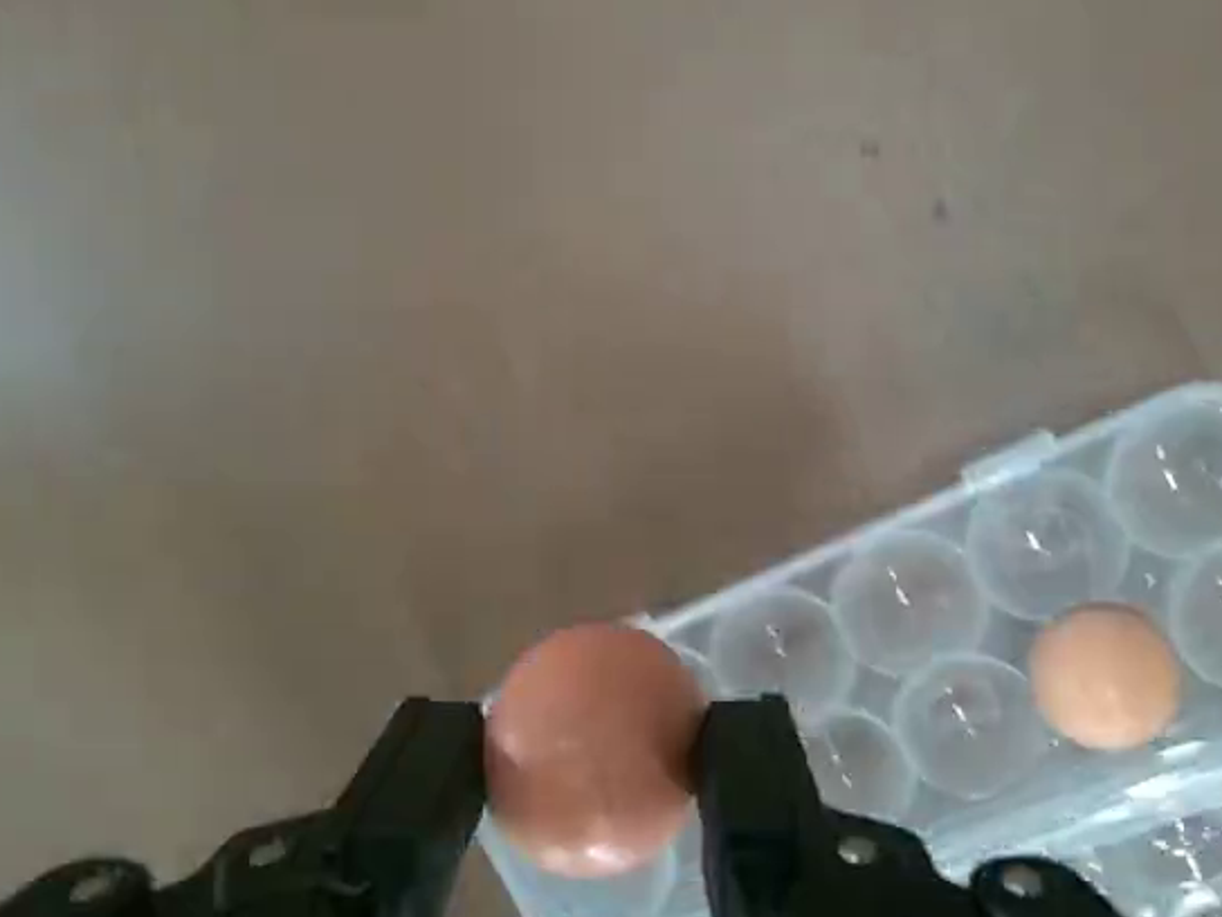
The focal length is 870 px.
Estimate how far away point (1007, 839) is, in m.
0.292
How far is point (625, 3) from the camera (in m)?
0.311
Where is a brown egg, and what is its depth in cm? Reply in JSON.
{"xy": [591, 720], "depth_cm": 12.5}
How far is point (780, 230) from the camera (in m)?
0.311
